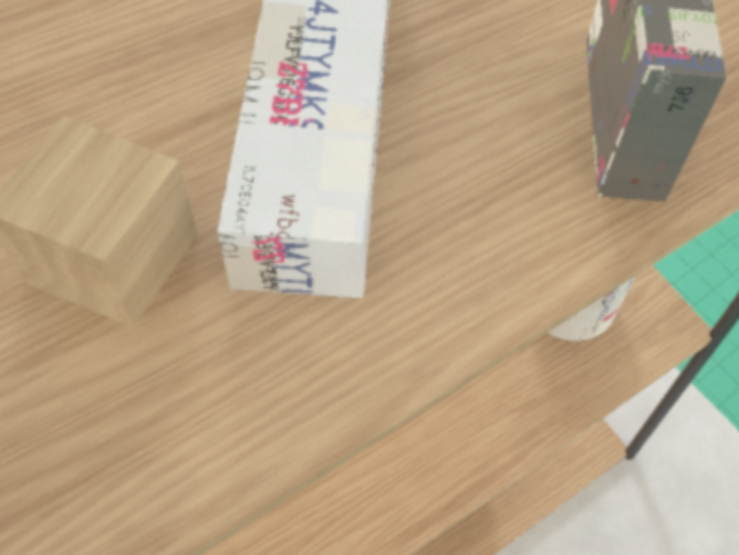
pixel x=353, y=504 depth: 0.50 m.
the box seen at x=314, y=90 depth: 0.32 m.
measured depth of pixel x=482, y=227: 0.34 m.
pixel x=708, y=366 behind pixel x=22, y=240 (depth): 1.33 m.
